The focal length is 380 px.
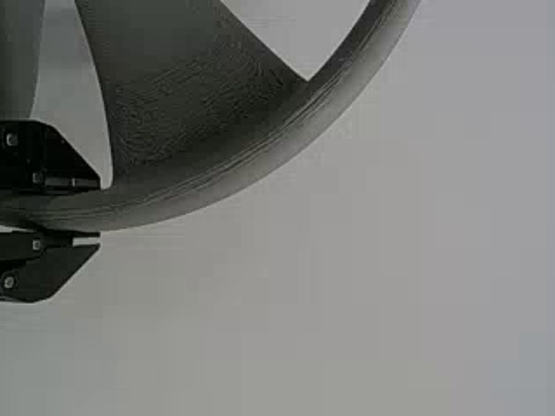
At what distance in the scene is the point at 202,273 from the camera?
0.26 meters

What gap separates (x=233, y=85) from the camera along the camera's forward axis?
13.3 cm

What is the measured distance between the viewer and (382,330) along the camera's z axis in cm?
26.9

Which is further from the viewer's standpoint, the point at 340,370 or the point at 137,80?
the point at 340,370

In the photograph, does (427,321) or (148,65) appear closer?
(148,65)

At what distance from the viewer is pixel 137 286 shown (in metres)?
0.26

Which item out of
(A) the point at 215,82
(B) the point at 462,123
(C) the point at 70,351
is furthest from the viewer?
(B) the point at 462,123

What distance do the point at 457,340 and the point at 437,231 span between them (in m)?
0.08

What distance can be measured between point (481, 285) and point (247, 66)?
0.773 ft

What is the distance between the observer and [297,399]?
26.2 centimetres

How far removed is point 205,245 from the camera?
0.26 meters

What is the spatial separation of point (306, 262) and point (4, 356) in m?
0.22

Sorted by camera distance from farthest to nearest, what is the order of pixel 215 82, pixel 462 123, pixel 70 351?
pixel 462 123 → pixel 70 351 → pixel 215 82

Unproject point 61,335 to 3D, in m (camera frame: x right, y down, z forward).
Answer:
(-0.153, 0.091, 0.252)

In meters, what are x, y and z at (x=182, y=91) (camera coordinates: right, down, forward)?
(-0.034, -0.042, 0.133)

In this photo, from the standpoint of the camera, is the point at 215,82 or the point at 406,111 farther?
the point at 406,111

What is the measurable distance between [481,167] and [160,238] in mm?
236

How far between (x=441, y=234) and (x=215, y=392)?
0.20m

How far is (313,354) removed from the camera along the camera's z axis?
0.26m

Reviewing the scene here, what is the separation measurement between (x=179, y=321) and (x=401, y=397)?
165 millimetres

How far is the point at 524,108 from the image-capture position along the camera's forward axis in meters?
0.28

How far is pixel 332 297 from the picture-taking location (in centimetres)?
26.7

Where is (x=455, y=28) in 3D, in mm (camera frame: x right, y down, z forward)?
(130, -132, 285)
